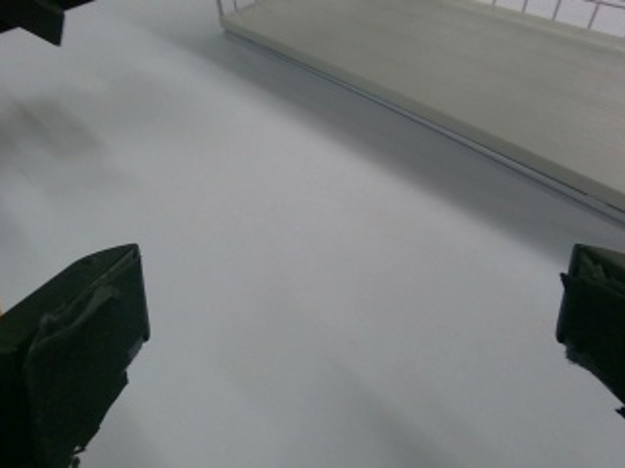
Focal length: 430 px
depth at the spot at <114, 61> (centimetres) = 37
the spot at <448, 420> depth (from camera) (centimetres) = 15
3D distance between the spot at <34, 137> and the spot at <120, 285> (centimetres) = 29
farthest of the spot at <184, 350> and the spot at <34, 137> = spot at <34, 137>
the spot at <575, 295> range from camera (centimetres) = 8
